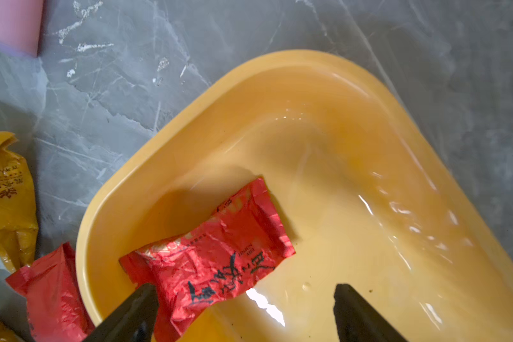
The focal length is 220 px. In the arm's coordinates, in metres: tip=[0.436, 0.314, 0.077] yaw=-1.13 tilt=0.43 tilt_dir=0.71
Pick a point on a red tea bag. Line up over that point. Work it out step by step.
Red tea bag: pixel (201, 266)
Spot straight below the gripper: (249, 263)
Offset right in the picture ≈ -0.025 m
Offset up in the picture ≈ 0.001 m
Picture right, in the arm's axes = (cos(yaw), sin(yaw)) = (cos(-1.13), sin(-1.13)) = (0.427, -0.904)
Picture up, in the arm's axes = (-sin(yaw), cos(yaw)) = (0.904, 0.427)
Move = offset right × picture right + offset up × picture up = -0.025 × (0.427, -0.904) + 0.001 × (0.904, 0.427) = (-0.010, 0.023) m
Target = tip + move = (0.436, 0.314) + (-0.010, 0.023) = (0.426, 0.337) m
Length of the move = √((-0.010)² + 0.023²) = 0.025 m
Lined up already (within 0.02 m)? 0.025 ≥ 0.02, so no
